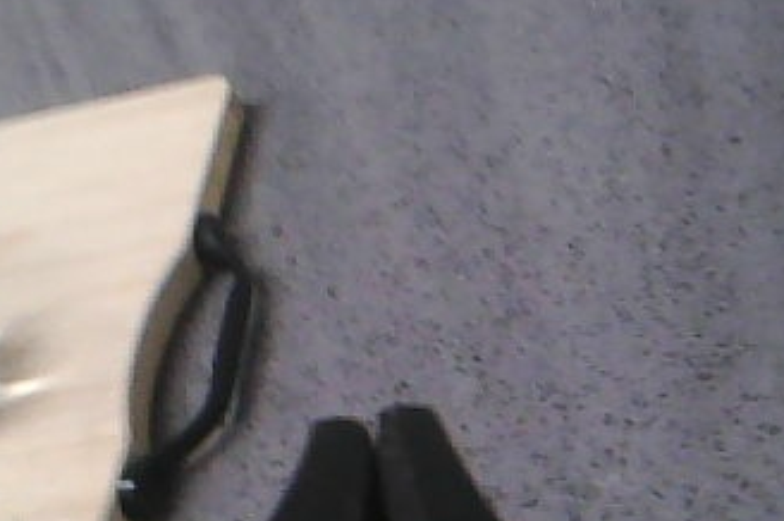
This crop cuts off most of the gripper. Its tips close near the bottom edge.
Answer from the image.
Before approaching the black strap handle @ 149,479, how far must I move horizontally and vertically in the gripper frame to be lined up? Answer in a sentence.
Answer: It's 0.058 m left and 0.104 m down.
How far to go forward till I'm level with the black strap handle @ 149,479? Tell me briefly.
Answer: Close to 0.154 m.
